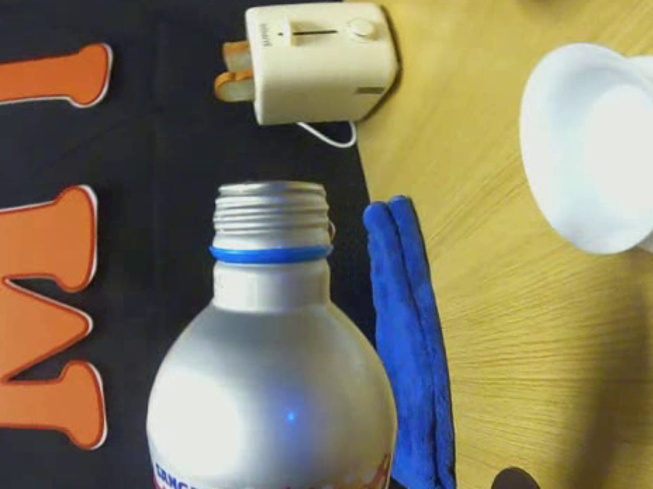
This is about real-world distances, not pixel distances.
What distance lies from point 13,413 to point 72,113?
0.455m

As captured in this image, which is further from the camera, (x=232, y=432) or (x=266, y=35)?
(x=266, y=35)

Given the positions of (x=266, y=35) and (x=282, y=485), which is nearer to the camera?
(x=282, y=485)

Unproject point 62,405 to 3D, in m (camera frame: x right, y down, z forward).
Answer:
(-0.295, 0.199, 0.410)

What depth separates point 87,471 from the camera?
15.40 inches

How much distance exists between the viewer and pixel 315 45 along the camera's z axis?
440 millimetres

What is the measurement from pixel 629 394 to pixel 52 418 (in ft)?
1.743

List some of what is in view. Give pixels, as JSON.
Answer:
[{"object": "silver water bottle", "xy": [270, 418]}, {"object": "uncovered teacup", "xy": [604, 149]}]

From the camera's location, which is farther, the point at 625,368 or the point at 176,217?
the point at 176,217

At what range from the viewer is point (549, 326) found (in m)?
0.236

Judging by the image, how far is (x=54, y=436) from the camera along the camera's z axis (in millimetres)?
395

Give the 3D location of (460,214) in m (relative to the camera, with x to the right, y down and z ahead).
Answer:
(0.110, -0.031, 0.358)

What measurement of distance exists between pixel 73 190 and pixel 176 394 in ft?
1.712

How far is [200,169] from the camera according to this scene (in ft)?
1.872

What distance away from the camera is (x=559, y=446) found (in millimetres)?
207

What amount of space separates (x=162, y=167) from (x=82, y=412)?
0.361m

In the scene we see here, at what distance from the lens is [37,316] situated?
1.440ft

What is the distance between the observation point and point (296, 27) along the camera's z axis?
1.409 ft
